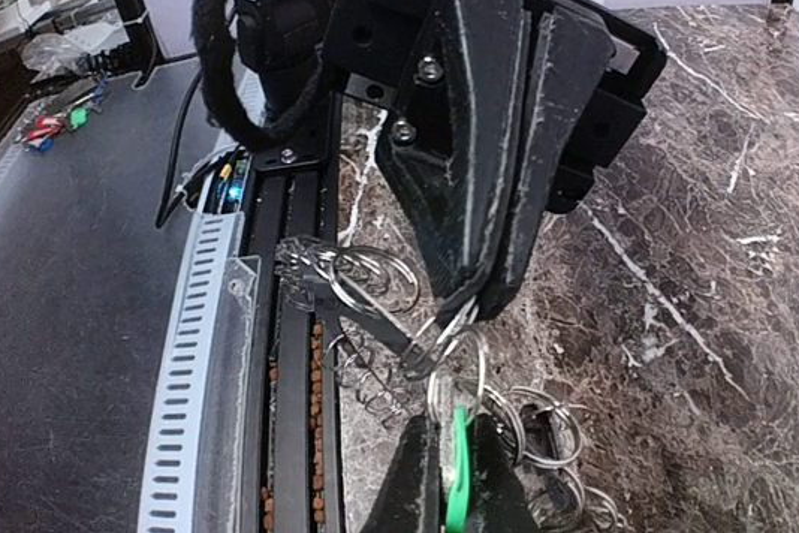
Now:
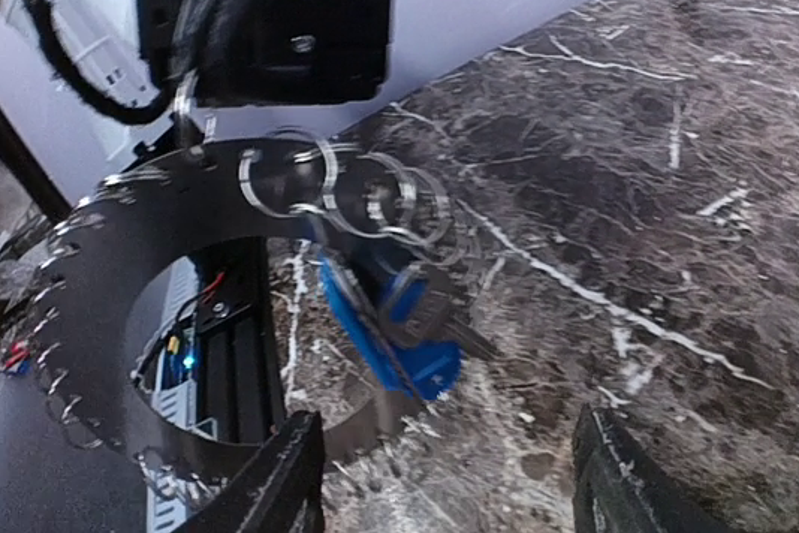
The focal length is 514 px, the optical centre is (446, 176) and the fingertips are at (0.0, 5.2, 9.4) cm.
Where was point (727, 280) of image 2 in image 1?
[742, 303]
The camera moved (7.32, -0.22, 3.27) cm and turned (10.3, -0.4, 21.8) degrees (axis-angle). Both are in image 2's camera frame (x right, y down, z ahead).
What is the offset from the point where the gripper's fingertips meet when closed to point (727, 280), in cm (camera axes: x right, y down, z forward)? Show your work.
In image 1: (742, 303)
Lens distortion: too large to triangulate
Estimated depth ≈ 25.8 cm
Right of the camera ≈ 16.0 cm
Down from the camera ≈ 5.9 cm
From the fingertips = (right, down, depth) - fingertips = (16.0, 5.9, 25.8) - (0.0, 5.2, 9.4) = (16.0, 0.7, 16.4) cm
Between the fingers? no
